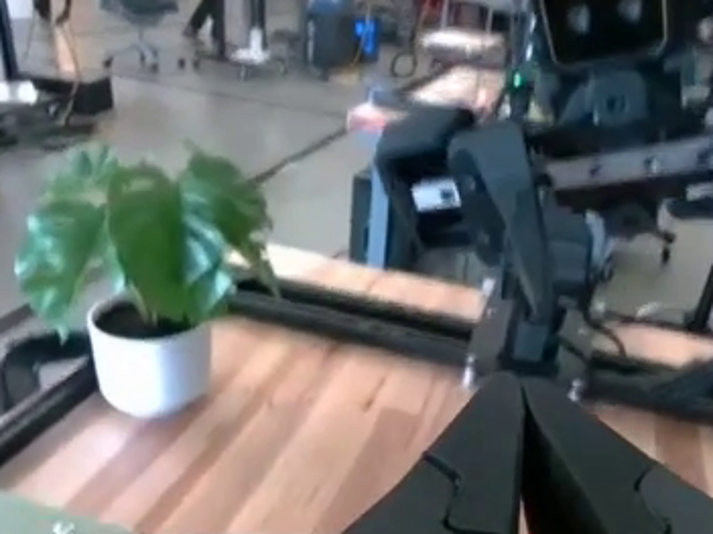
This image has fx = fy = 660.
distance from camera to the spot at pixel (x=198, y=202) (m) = 0.49
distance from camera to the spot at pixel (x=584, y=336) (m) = 0.66
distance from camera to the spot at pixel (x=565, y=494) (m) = 0.07
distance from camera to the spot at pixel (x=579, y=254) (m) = 0.58
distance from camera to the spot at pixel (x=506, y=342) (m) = 0.65
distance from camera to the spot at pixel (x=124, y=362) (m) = 0.55
